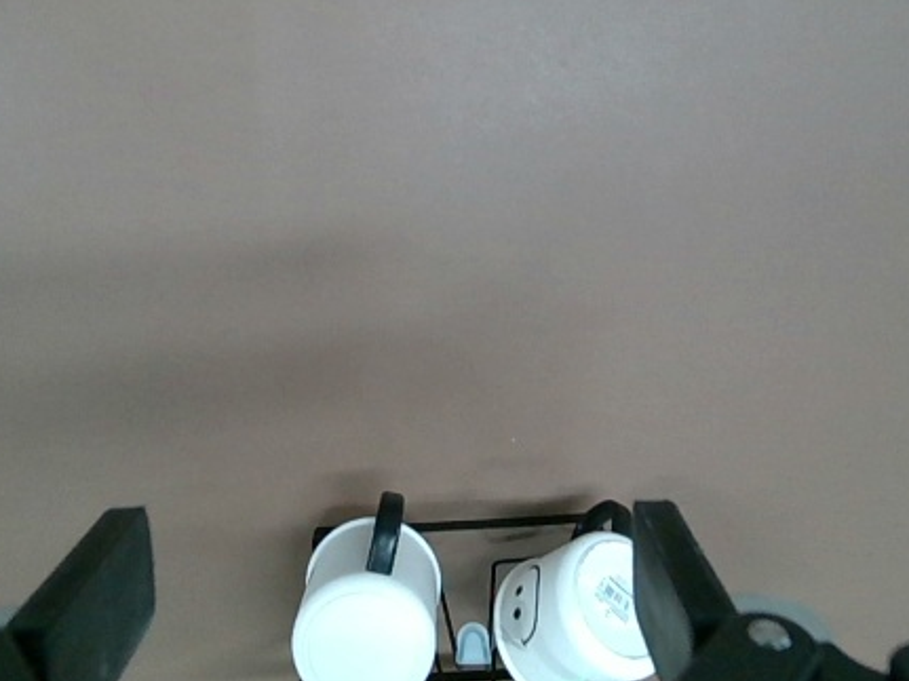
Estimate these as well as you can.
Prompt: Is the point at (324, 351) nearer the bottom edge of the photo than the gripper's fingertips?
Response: No

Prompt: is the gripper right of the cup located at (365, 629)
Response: Yes

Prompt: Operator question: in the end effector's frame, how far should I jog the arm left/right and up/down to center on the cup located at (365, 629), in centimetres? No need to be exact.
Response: Left by 4 centimetres and down by 22 centimetres

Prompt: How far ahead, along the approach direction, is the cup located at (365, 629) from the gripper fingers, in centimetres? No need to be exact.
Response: 30 centimetres

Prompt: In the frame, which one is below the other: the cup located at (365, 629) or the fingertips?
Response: The cup located at (365, 629)

